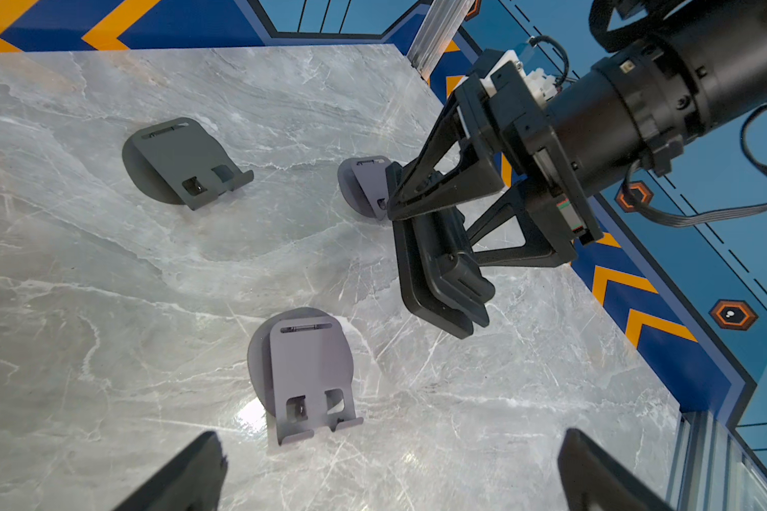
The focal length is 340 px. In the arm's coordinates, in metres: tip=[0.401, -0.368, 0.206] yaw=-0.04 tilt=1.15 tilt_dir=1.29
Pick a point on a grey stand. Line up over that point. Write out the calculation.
Grey stand: pixel (299, 356)
Spot straight below the gripper: (261, 487)
Gap right in the picture ≈ 0.008 m
Gap up in the picture ≈ 0.077 m
Picture right, in the arm's axes = (cos(yaw), sin(yaw)) = (cos(-0.04), sin(-0.04)) = (0.999, -0.040)
Picture up, in the arm's axes = (-sin(yaw), cos(yaw)) = (0.040, 0.999)
Move = gap right × picture right + gap up × picture up = 0.008 × (0.999, -0.040) + 0.077 × (0.040, 0.999) = (0.011, 0.077) m
Goal = tip + move = (0.401, -0.368) + (0.011, 0.077) = (0.412, -0.291) m
Length of the move = √(0.011² + 0.077²) = 0.078 m
Lined up before the move (within 0.02 m)? 0.078 ≥ 0.02, so no
